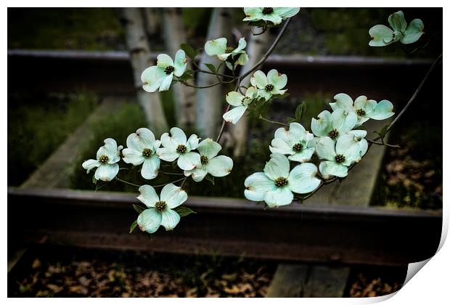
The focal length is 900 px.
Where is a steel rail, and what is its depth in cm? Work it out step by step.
Pixel: (228, 229)
Opposite edges: (8, 217), (438, 240)
Span in the image = √((438 - 8)² + (240 - 217)²) = 431 px
Actual span ≈ 120.0 cm
Depth = focal length × actual span / span in the image = 900 × 120.0 / 431 = 250.6 cm
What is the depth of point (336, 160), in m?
1.789
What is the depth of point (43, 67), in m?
3.214
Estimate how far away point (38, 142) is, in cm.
292.6
